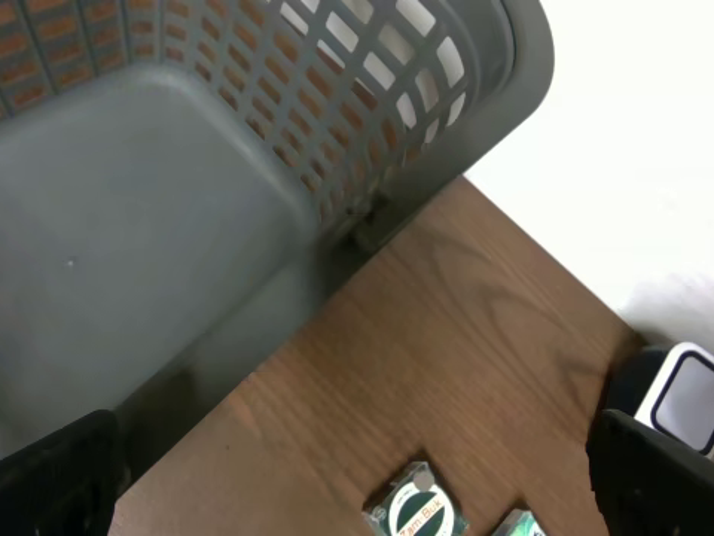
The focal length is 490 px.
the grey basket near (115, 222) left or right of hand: left
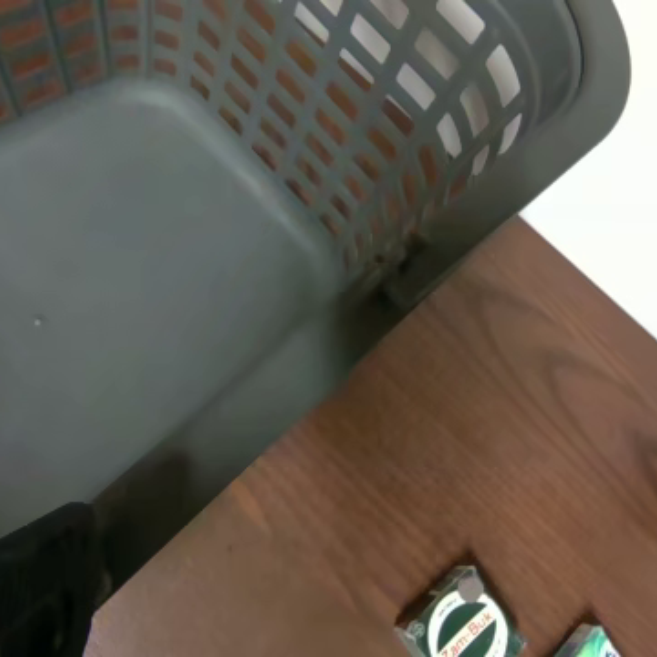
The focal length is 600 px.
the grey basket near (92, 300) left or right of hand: left
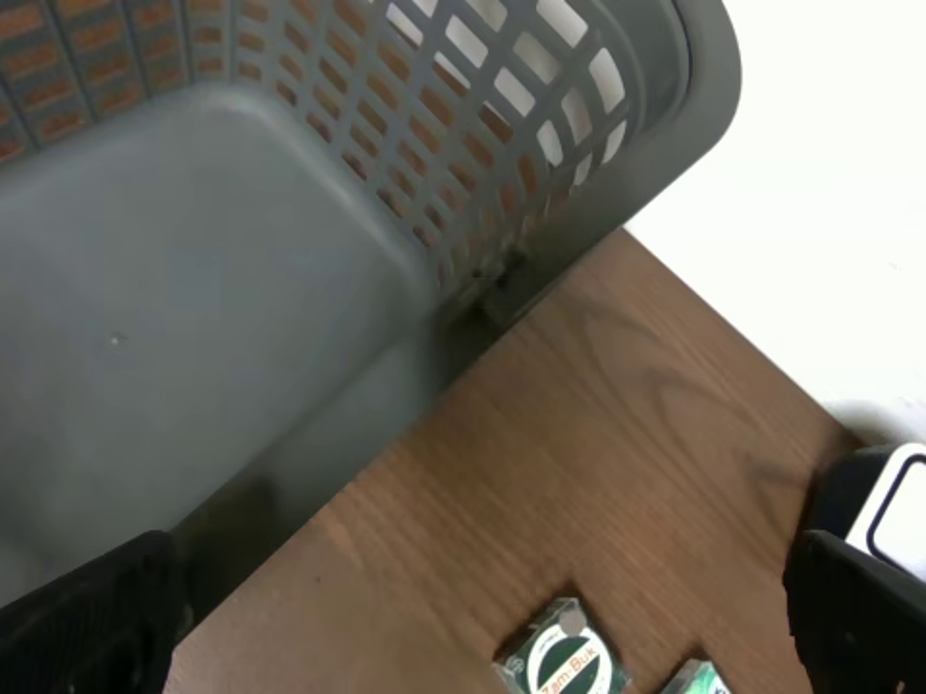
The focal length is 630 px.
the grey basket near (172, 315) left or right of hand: left
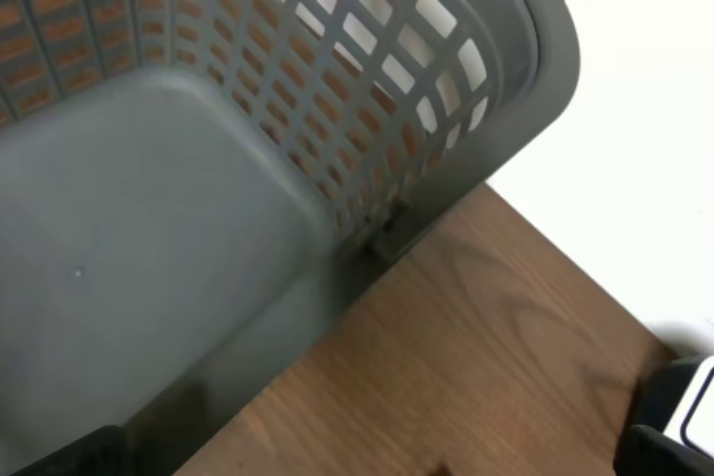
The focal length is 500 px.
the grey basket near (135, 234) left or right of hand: left
